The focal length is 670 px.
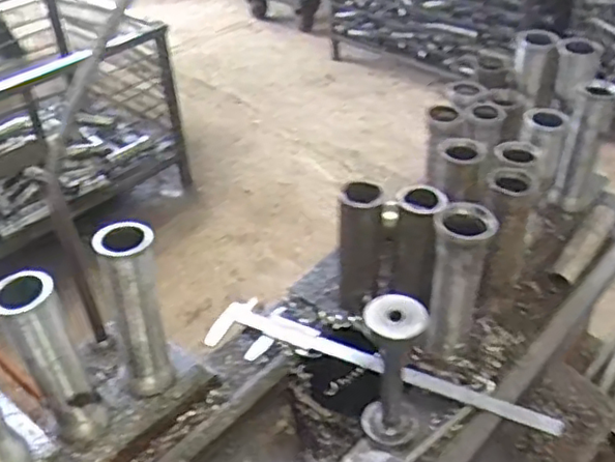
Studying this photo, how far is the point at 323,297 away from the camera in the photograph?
0.840 meters

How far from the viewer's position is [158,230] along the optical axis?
2.347m

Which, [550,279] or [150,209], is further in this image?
[150,209]

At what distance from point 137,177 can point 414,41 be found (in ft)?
3.915

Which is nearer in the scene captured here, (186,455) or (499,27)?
(186,455)

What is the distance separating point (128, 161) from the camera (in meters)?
2.333

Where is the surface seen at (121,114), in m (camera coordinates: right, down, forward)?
(-0.677, -0.425, 2.453)

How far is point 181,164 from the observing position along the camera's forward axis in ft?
7.985

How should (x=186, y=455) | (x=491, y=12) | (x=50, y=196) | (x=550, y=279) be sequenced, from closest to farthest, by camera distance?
(x=186, y=455) → (x=550, y=279) → (x=50, y=196) → (x=491, y=12)

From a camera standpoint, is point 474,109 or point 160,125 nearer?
point 474,109

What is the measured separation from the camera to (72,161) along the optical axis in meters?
2.147

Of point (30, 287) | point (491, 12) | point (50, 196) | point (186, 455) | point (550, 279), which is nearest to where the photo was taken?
point (30, 287)

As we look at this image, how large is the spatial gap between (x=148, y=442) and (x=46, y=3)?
216.5 cm

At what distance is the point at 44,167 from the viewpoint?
2085 millimetres

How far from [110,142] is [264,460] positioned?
188.7 cm

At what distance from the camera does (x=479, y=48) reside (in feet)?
8.232

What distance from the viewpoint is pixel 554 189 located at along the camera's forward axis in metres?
0.934

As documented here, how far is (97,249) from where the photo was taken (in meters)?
0.616

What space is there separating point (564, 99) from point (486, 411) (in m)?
0.482

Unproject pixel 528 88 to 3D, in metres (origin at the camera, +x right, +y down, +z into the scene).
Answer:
(0.332, -0.214, 1.006)

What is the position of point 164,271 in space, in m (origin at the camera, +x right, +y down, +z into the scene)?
(-0.465, 0.132, 2.186)

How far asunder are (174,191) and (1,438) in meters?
1.951

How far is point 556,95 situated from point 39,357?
75.9 cm
